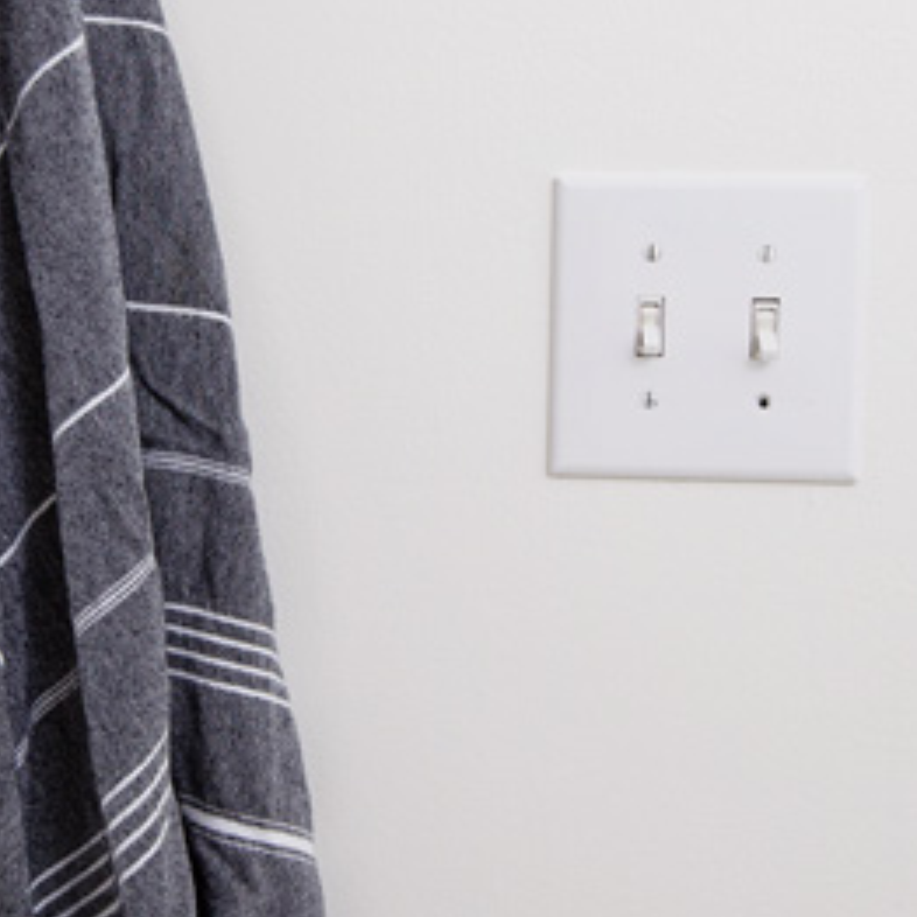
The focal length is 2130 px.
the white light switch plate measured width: 4.7 inches.
